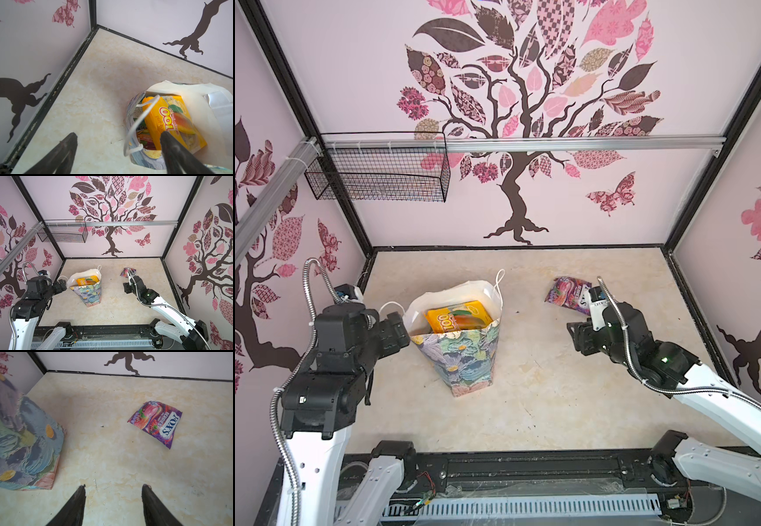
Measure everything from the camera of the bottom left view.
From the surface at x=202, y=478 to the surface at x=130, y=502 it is 7.7 inches.
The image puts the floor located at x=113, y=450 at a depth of 13.0 inches.
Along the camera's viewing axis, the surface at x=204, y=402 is 14.3 inches out.
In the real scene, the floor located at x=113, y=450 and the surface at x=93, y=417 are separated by 6.3 inches, point to point.
